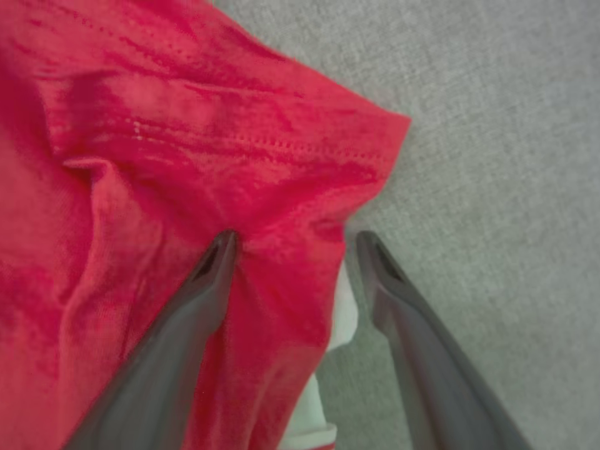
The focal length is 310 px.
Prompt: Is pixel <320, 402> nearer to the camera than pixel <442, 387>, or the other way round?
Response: pixel <442, 387>

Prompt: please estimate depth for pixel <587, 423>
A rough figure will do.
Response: 14 centimeters

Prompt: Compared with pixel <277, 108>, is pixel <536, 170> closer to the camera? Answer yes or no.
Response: no

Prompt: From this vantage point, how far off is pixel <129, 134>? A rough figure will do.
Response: 8 centimeters

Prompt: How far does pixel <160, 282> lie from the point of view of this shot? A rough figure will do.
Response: 9 centimeters

